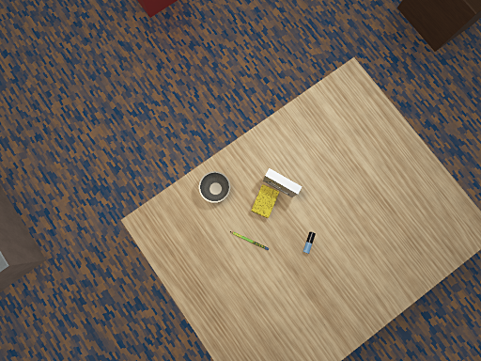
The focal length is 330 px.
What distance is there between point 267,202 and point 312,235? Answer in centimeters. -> roughly 18.4 cm
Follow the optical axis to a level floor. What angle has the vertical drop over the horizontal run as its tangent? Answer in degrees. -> roughly 82°
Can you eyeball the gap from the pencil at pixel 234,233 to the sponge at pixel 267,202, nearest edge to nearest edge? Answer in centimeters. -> roughly 8.6 cm
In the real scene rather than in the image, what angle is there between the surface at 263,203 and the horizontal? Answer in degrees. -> roughly 0°
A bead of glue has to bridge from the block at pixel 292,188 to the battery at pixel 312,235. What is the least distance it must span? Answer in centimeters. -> roughly 12.6 cm
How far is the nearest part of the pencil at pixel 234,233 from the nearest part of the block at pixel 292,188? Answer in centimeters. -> roughly 18.6 cm
